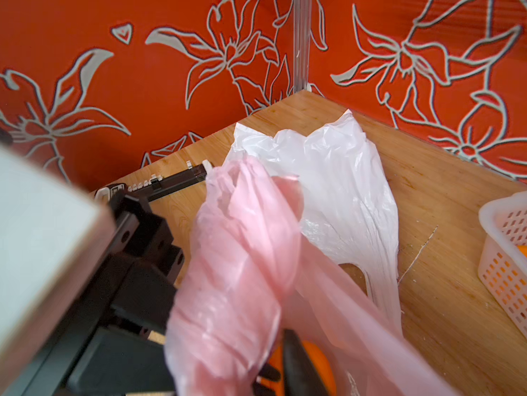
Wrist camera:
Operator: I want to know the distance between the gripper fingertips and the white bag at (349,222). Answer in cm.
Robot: Measured from the fingertips, the white bag at (349,222) is 34.3 cm away.
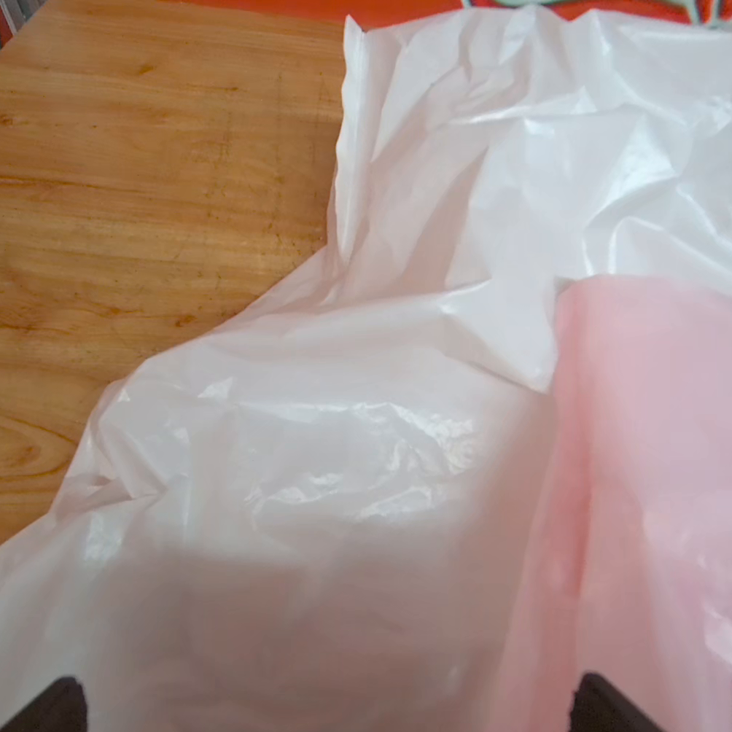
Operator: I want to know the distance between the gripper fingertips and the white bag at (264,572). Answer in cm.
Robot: Measured from the fingertips, the white bag at (264,572) is 6.0 cm away.
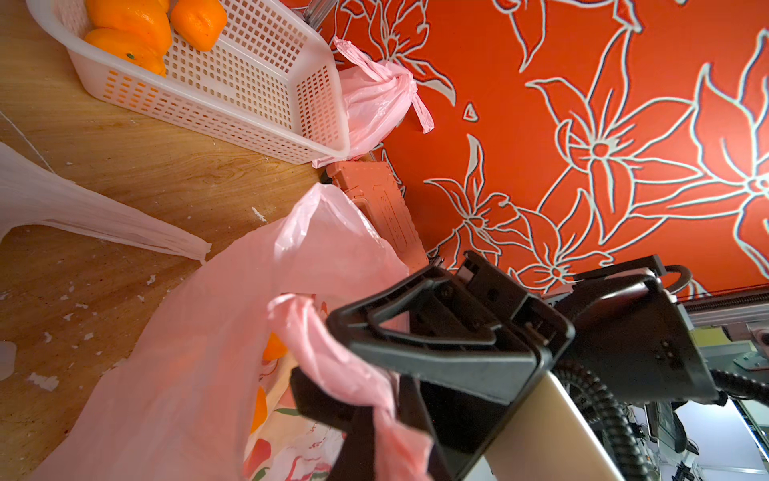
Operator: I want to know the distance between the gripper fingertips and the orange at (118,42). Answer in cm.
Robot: Measured from the fingertips, the orange at (118,42) is 43.3 cm away.
